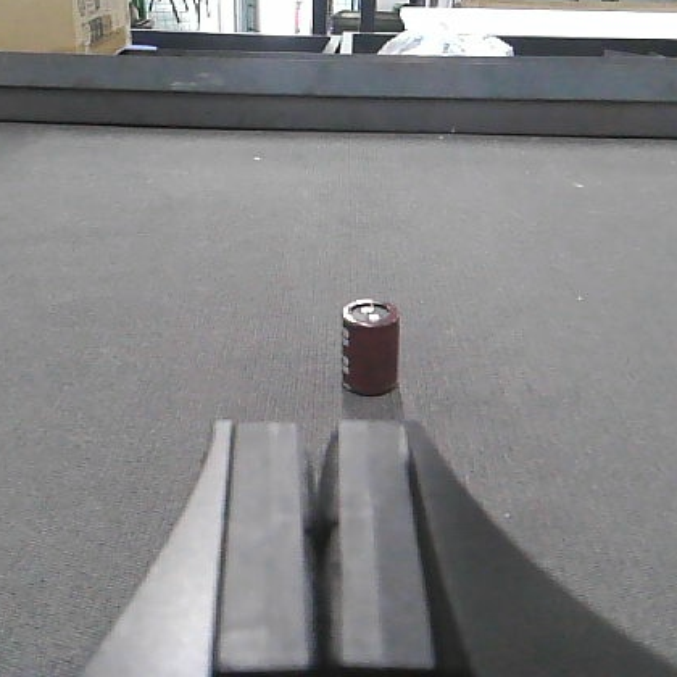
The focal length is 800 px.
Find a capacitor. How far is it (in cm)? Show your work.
Location: (369, 348)
Edge pixels: (370, 300), (370, 395)
Size in pixels = 395 - 300 = 95 px
Physical size ≈ 4.9 cm
Depth = focal length · physical size / size in pixels = 800 · 4.9 / 95 = 41.3 cm
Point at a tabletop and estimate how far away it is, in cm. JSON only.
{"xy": [45, 324], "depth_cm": 48.3}
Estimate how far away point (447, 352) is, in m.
0.46
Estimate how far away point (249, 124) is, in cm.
89.8
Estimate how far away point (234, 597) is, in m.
0.08
